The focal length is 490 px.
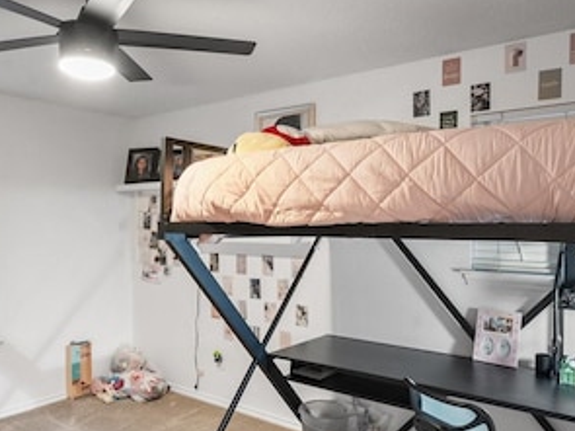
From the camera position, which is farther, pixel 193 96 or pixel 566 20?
pixel 193 96

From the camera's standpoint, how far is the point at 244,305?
11.9ft

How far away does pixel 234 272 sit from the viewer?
12.0 ft

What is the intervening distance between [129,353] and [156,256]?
0.88 metres

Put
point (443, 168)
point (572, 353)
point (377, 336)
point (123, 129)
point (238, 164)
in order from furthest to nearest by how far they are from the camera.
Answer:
point (123, 129)
point (377, 336)
point (572, 353)
point (238, 164)
point (443, 168)

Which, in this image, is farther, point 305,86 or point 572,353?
point 305,86

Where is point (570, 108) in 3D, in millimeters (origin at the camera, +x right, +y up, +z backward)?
(1370, 519, -2572)

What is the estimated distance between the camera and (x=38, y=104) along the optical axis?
3.65 metres

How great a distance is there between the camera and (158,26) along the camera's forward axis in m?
2.29

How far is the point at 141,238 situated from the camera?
4.23 metres

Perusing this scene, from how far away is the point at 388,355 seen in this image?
2702 mm

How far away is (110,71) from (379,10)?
120cm

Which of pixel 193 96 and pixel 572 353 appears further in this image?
pixel 193 96

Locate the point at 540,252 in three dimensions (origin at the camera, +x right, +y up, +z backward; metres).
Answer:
(1.23, -0.19, -2.54)

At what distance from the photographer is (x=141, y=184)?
3.98 meters

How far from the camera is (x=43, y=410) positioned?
3.48 metres

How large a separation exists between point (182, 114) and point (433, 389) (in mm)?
2859

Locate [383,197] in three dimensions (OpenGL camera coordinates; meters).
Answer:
(0.28, 0.05, -1.50)

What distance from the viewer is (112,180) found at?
166 inches

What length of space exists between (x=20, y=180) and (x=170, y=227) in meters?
2.12

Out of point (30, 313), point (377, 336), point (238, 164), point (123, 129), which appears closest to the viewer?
point (238, 164)

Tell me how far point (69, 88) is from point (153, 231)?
1354mm

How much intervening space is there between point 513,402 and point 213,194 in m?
1.44
